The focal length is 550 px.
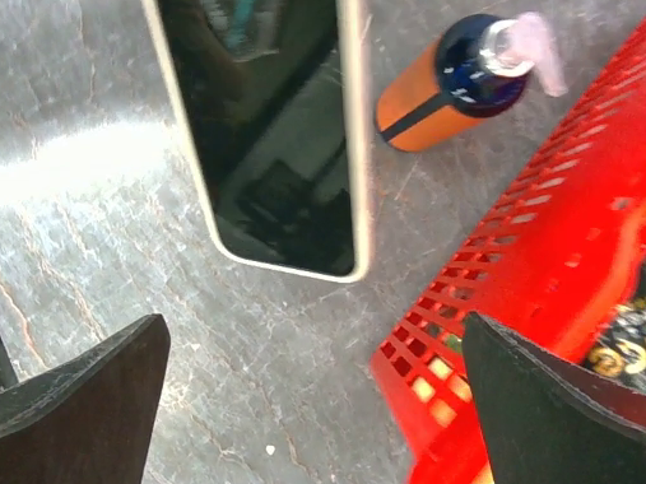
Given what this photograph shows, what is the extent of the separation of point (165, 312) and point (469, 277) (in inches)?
8.63

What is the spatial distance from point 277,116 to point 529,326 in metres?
0.12

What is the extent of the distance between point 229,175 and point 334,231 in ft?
0.16

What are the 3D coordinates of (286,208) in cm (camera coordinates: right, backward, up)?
(-1.5, -22.6, 1.4)

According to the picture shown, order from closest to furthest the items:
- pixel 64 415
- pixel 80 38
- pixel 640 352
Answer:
1. pixel 64 415
2. pixel 640 352
3. pixel 80 38

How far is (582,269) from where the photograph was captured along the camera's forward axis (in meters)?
0.21

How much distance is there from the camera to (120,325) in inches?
15.66

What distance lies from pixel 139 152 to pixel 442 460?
307 millimetres

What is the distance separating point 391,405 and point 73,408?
0.24m

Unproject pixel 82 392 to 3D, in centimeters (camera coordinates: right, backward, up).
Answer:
(-4.2, -9.6, -2.7)

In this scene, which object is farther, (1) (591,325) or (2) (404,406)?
(2) (404,406)

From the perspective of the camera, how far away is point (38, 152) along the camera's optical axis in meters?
0.39

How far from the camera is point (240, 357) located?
413 mm

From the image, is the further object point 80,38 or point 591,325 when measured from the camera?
point 80,38

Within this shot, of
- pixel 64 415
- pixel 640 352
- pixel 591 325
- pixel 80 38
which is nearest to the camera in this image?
pixel 64 415

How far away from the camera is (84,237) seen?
0.39 m

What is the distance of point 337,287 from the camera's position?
0.43 metres

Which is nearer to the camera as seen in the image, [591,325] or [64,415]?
[64,415]

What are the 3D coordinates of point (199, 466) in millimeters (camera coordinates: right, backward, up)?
(-93, -407, -170)

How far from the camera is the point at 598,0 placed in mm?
463

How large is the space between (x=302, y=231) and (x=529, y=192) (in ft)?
0.67

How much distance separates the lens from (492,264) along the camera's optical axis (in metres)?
0.33

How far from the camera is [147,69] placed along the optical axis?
0.40 metres
